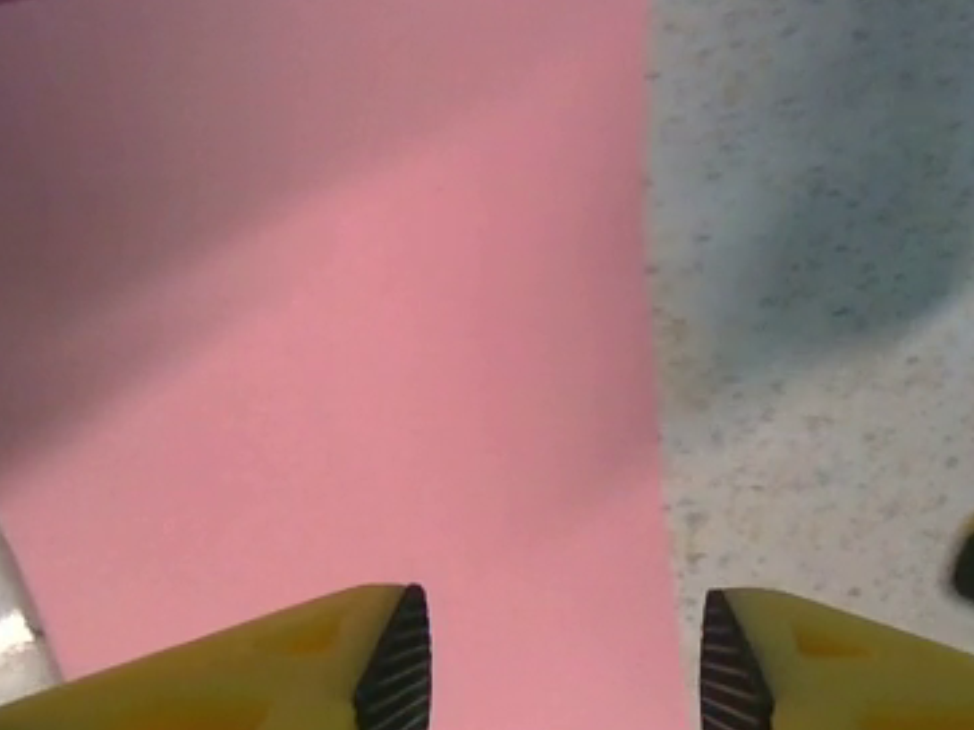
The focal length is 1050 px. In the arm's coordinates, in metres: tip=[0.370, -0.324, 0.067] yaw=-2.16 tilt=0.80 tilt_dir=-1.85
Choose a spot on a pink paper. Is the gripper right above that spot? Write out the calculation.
Pink paper: at (266, 240)
Where the gripper would land: (270, 454)
Offset right in the picture: about 0.001 m
Offset up in the picture: about 0.027 m
Picture right, in the arm's axes = (cos(yaw), sin(yaw)) = (cos(-2.16), sin(-2.16)) = (-0.556, -0.831)
Picture up, in the arm's axes = (-sin(yaw), cos(yaw)) = (0.831, -0.556)
Move = offset right * picture right + offset up * picture up = 0.001 * (-0.556, -0.831) + 0.027 * (0.831, -0.556) = (0.022, -0.016) m
Goal = tip + move = (0.370, -0.324) + (0.022, -0.016) = (0.392, -0.340) m
Distance to move = sqrt(0.022^2 + (-0.016)^2) = 0.027 m
Lined up (within 0.02 m)? 0.027 >= 0.02, so no
